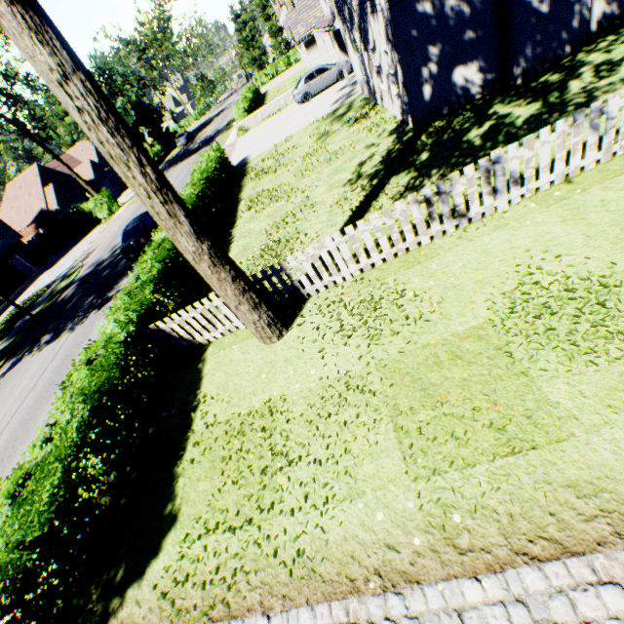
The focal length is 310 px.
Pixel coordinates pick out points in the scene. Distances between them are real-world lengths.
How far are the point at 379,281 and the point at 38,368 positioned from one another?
1511 centimetres

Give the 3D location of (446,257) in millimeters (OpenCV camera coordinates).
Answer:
(2761, -1114, 6426)

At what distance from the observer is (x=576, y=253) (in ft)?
16.8

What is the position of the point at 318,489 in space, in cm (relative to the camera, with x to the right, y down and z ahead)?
(9, 259, 454)

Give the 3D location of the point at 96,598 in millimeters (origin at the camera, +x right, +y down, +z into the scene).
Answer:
(-3501, 4640, 5059)

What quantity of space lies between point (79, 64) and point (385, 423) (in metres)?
6.41

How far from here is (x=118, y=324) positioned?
733 cm

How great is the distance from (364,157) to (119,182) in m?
54.6

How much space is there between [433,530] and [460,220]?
563cm

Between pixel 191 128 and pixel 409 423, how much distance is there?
81251 mm

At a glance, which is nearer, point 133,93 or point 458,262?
point 458,262

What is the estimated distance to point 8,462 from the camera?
930cm

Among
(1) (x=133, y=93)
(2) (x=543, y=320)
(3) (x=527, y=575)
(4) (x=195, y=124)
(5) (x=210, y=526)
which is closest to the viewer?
(3) (x=527, y=575)

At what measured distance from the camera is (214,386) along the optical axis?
7.18 m

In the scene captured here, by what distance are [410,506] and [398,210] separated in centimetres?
512

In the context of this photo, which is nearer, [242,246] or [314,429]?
[314,429]

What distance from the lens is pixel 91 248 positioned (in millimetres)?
26734

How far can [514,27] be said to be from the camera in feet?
30.0

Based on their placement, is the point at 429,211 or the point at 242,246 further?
the point at 242,246

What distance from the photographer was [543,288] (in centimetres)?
496

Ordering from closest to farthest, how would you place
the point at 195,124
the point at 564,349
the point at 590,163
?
1. the point at 564,349
2. the point at 590,163
3. the point at 195,124

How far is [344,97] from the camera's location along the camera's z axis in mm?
20016

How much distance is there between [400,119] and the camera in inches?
506
